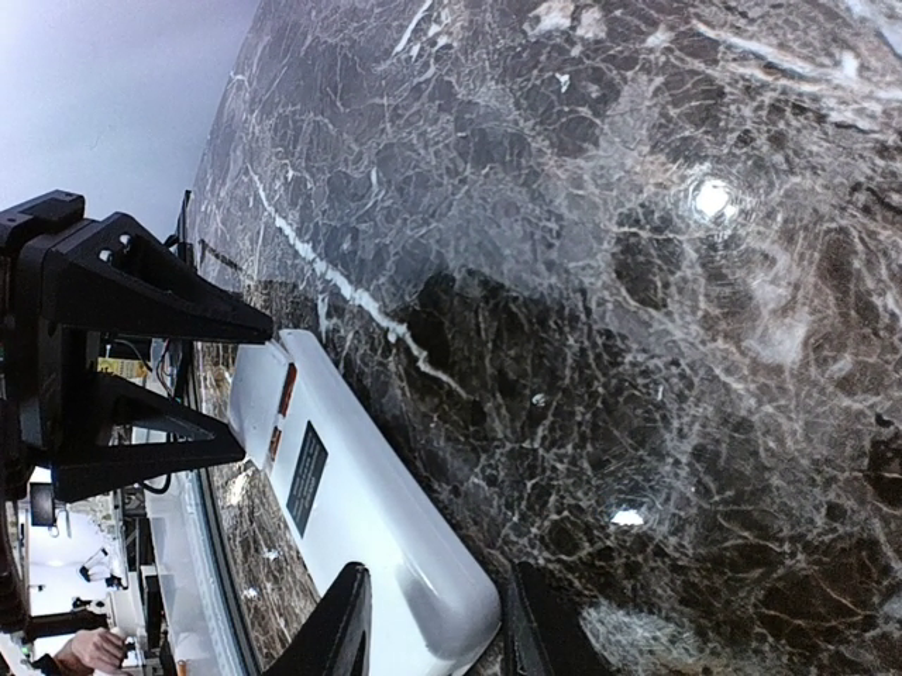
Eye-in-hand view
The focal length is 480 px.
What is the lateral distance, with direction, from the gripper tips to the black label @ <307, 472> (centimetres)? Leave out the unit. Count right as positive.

-4.0

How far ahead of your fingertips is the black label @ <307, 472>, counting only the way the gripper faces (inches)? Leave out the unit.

1.9

